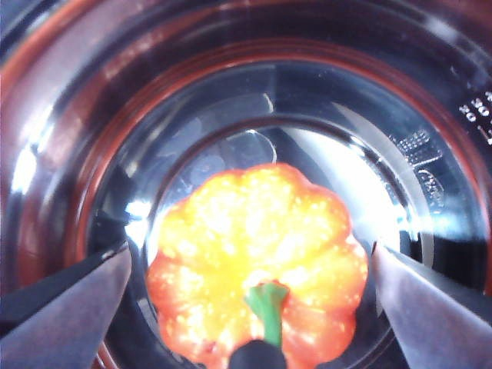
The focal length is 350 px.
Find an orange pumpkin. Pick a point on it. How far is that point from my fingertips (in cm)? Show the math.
Where the fingertips would meet: at (251, 250), depth: about 13.4 cm
Orange pumpkin: at (253, 215), depth: about 10.7 cm
Forward = object depth - fingertip depth = 10.7 - 13.4 = -2.7 cm
Right of the fingertips: about 0.0 cm
Down from the fingertips: about -1.6 cm
Total distance = sqrt(forward^2 + right^2 + down^2) = sqrt((-2.7)^2 + 0.0^2 + (-1.6)^2) = 3.1 cm
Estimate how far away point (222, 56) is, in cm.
13.9
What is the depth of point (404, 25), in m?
0.117
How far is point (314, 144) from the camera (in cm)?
17.3
